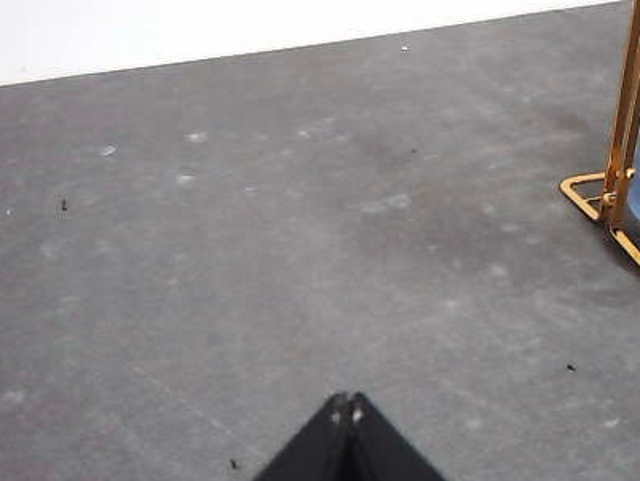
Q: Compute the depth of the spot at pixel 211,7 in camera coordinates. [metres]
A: Maybe 0.706m.
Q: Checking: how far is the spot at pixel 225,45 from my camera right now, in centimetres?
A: The camera is 72.5cm from the spot at pixel 225,45.
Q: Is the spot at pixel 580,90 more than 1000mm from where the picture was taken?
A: no
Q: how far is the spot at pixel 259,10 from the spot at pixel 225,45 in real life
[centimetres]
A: Around 4.7cm.
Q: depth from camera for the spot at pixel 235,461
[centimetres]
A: Its depth is about 28.1cm.
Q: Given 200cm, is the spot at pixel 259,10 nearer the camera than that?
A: yes
